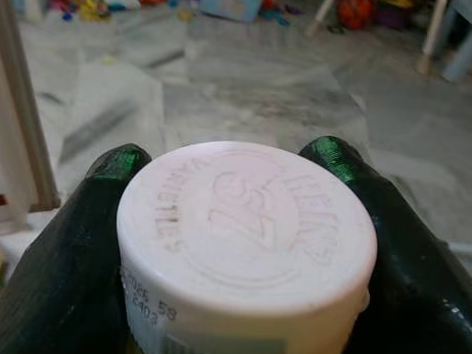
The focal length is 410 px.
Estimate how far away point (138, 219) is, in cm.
6.0
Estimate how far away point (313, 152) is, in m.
0.089
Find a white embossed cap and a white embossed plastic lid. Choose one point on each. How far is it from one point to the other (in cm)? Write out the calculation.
White embossed cap: pixel (247, 247), depth ≈ 5.7 cm
White embossed plastic lid: pixel (238, 226), depth ≈ 5.9 cm
Difference in the image plane ≈ 0.3 cm
Depth difference = 5.9 − 5.7 = 0.2 cm
Straight-line distance = √(difference in the image plane² + depth difference²) = √(0.3² + 0.2²) = 0.4 cm
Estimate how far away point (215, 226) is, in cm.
5.9
